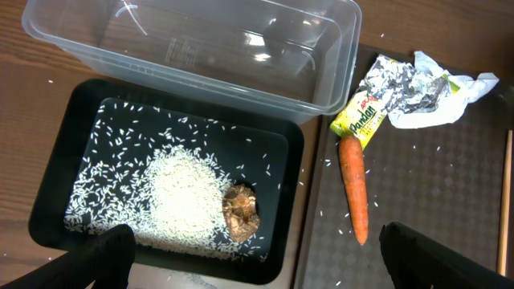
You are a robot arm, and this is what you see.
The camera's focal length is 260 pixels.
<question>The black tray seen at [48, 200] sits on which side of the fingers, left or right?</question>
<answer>Left for the black tray seen at [48, 200].</answer>
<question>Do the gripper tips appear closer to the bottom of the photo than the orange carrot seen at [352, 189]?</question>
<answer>Yes.</answer>
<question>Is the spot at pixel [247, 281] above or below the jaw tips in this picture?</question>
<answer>The spot at pixel [247, 281] appears below the jaw tips in the picture.</answer>
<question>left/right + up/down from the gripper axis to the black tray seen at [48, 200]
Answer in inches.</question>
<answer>The alignment correction needed for the black tray seen at [48, 200] in the gripper frame is 9.0 inches left and 4.2 inches down.</answer>
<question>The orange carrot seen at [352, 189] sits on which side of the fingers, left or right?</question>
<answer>Right for the orange carrot seen at [352, 189].</answer>
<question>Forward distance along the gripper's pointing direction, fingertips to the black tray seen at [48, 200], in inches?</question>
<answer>About 6.1 inches.</answer>
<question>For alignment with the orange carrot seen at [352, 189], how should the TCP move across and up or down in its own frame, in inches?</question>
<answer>Aligning the claw with the orange carrot seen at [352, 189] in the tool frame takes 4.6 inches right and 4.6 inches down.</answer>
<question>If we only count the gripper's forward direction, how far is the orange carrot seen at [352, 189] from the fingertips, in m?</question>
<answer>The orange carrot seen at [352, 189] is 0.193 metres ahead.</answer>
